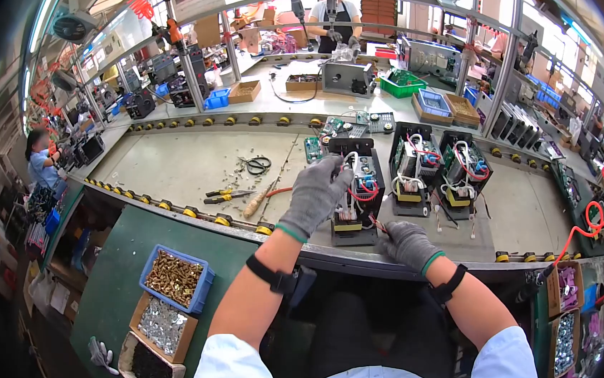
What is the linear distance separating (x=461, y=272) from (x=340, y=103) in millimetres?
906

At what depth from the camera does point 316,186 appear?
34.5 centimetres

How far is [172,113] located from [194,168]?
646 mm

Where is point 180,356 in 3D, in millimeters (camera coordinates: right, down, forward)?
(-282, 376, 332)

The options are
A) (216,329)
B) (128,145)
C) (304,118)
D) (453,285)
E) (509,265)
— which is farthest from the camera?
(128,145)

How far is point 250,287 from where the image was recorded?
0.291m

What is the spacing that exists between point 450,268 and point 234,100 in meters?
1.192

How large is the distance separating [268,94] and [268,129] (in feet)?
0.924

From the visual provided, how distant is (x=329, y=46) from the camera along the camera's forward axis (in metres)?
1.510

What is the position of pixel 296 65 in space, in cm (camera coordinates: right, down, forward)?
(-4.9, -96.4, 151.5)

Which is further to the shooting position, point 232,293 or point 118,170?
point 118,170

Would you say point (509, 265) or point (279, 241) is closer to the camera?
point (279, 241)

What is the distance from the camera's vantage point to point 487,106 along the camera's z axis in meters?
0.721

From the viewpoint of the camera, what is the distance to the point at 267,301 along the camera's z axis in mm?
295

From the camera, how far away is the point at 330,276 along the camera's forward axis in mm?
662

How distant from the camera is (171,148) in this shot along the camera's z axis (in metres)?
1.060

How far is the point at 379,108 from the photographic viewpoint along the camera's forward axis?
1.053m

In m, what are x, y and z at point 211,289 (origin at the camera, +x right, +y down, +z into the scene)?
(-0.225, 0.245, 0.468)

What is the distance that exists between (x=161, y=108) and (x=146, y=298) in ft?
4.704

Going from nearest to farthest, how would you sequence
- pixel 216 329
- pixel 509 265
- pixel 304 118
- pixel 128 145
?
pixel 216 329 < pixel 509 265 < pixel 304 118 < pixel 128 145

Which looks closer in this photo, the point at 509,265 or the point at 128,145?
the point at 509,265

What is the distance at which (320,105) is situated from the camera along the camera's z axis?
104.3cm

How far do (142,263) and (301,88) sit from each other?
106.3 cm
